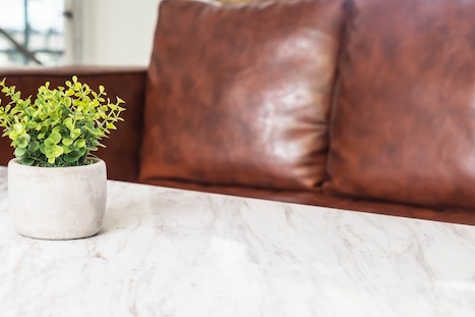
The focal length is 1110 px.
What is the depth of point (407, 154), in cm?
184.7
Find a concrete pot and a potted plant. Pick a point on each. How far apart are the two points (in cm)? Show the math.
Concrete pot: pixel (57, 200), depth ≈ 122.3 cm
Potted plant: pixel (57, 158), depth ≈ 125.1 cm
Offset in the image plane ≈ 4.6 cm
Depth offset = 125.1 - 122.3 = 2.8 cm
Total distance = sqrt(offset in the image plane^2 + depth offset^2) = sqrt(4.6^2 + 2.8^2) = 5.4 cm
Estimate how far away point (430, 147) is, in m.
1.824
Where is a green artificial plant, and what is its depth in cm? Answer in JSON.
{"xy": [56, 122], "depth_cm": 122.5}
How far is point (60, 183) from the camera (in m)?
1.221
